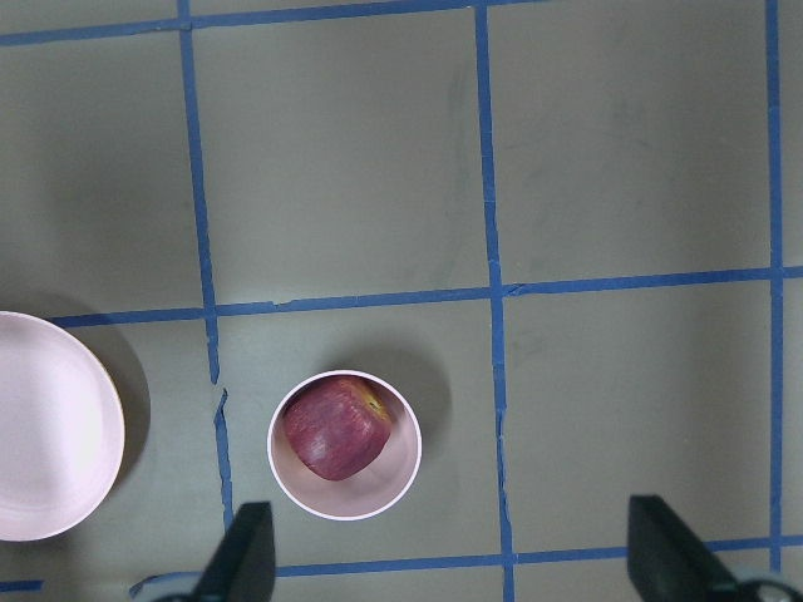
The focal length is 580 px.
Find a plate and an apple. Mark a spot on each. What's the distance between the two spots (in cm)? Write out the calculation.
Plate: pixel (63, 429), depth ~ 49.8 cm
Apple: pixel (339, 423), depth ~ 46.3 cm
Offset in the image plane ~ 24.1 cm
Depth offset = 49.8 - 46.3 = 3.5 cm
Distance = sqrt(offset in the image plane**2 + depth offset**2) = sqrt(24.1**2 + 3.5**2) = 24.4 cm
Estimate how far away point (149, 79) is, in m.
0.47
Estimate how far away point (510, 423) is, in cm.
49.8
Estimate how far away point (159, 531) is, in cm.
51.0
